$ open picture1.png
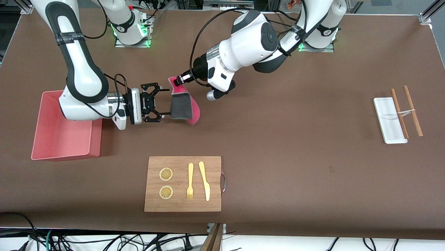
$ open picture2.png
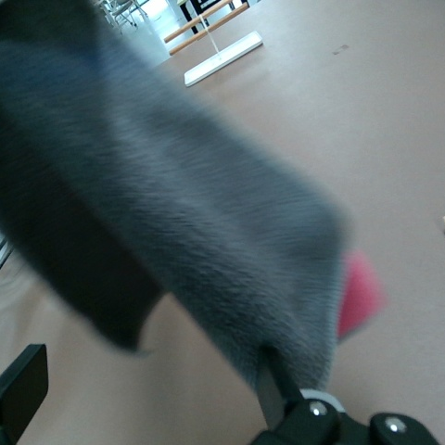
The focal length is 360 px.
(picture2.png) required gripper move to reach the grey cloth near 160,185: Right by 0.3 centimeters, then up by 7.7 centimeters, then back by 0.9 centimeters.
